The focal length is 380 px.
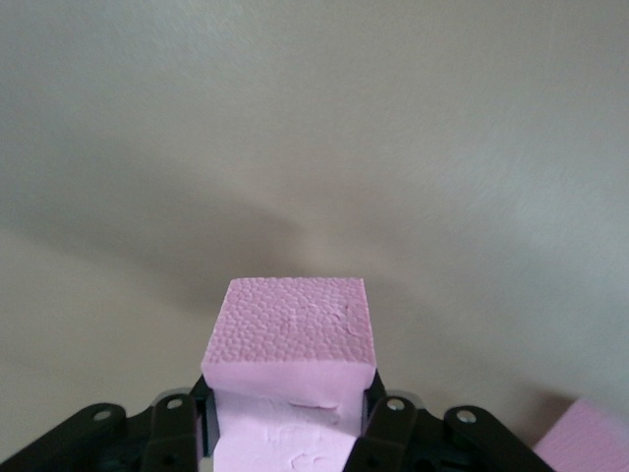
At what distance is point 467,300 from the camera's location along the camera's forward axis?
243 mm

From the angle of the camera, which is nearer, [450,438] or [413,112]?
[450,438]

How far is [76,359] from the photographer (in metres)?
0.262

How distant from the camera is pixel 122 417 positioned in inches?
4.50

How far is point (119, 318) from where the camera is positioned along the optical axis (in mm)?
252

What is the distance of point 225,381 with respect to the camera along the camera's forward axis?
0.422ft

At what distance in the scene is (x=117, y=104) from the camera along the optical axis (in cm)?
21.4

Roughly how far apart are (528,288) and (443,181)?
0.090 meters

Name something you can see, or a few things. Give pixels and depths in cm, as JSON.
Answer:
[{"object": "pink block", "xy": [293, 329], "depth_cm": 14.1}]

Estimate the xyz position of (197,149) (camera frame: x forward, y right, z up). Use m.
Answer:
(0.220, -0.070, 0.052)

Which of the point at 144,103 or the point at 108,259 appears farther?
the point at 108,259

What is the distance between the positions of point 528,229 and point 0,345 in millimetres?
355

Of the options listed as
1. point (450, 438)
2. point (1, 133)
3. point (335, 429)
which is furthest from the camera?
point (1, 133)

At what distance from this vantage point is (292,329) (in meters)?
0.141

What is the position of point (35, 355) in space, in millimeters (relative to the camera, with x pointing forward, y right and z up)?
(261, -195, -80)

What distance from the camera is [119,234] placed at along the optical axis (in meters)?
0.236

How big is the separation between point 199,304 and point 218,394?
0.126 meters

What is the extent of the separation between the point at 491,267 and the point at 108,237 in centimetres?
24.0
